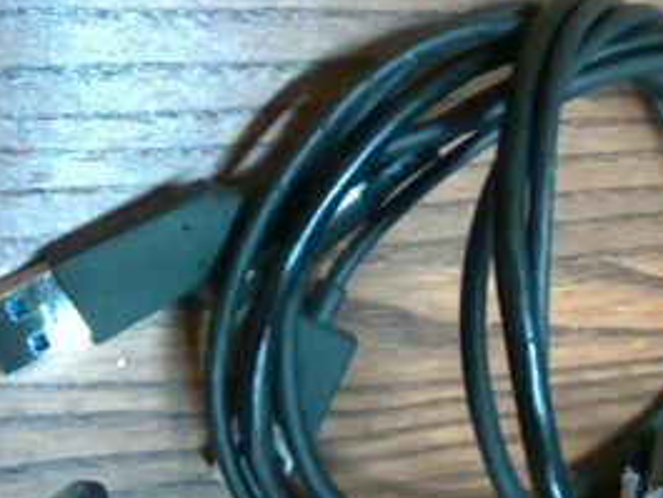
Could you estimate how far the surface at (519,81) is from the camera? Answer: 12.3 cm
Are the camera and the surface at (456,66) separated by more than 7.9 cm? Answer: yes
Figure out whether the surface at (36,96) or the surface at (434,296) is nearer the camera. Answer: the surface at (36,96)
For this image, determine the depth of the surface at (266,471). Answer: 12.9 cm
